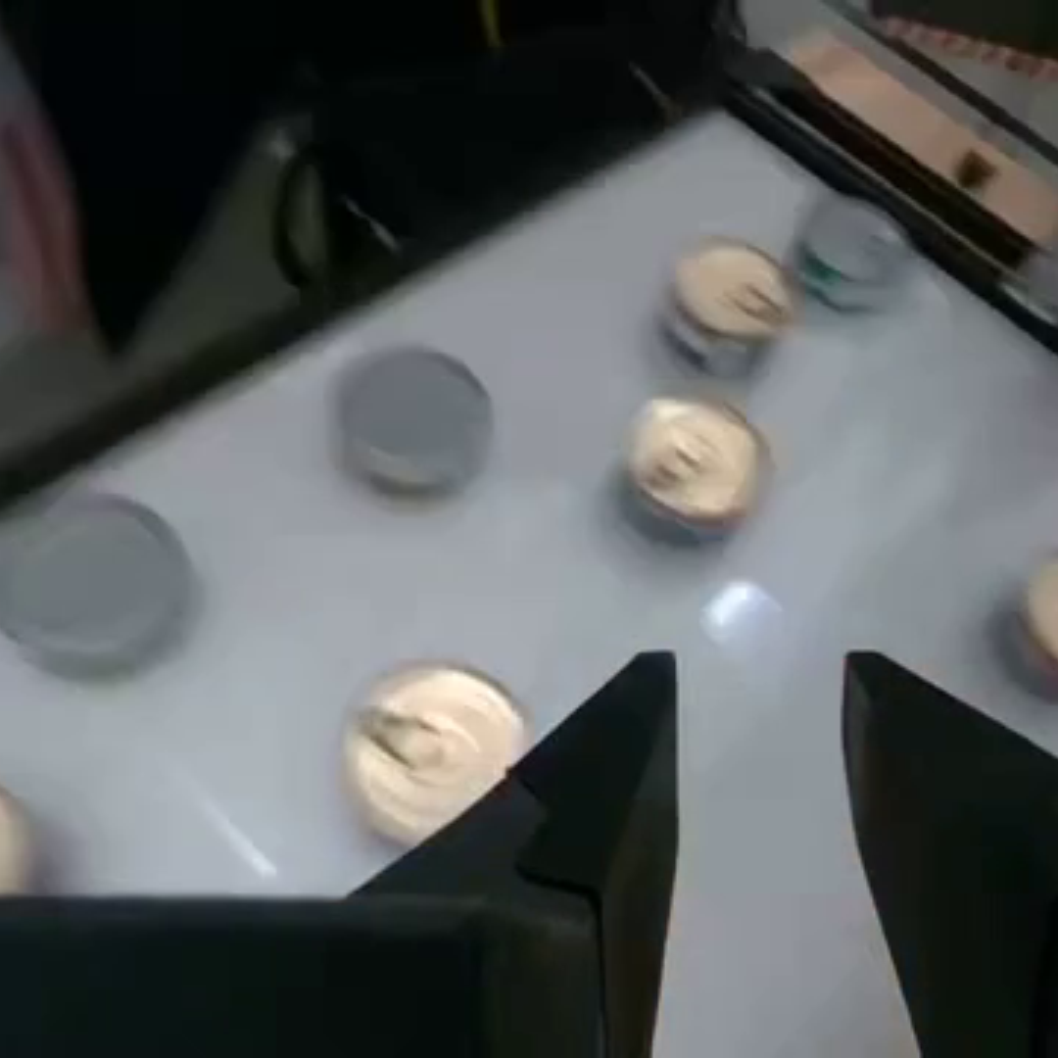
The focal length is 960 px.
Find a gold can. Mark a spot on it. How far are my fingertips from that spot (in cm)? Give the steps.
Where the fingertips would meet: at (748, 705), depth ≈ 11.0 cm
Gold can: at (439, 733), depth ≈ 44.1 cm
Ahead = object depth - fingertip depth = 44.1 - 11.0 = 33.1 cm
Right of the fingertips ≈ -11.3 cm
Down from the fingertips ≈ 7.1 cm
Total distance = sqrt(ahead^2 + right^2 + down^2) = sqrt(33.1^2 + (-11.3)^2 + 7.1^2) = 35.7 cm
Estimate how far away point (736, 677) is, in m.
0.53
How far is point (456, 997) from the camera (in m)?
0.04
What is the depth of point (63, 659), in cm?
44.6
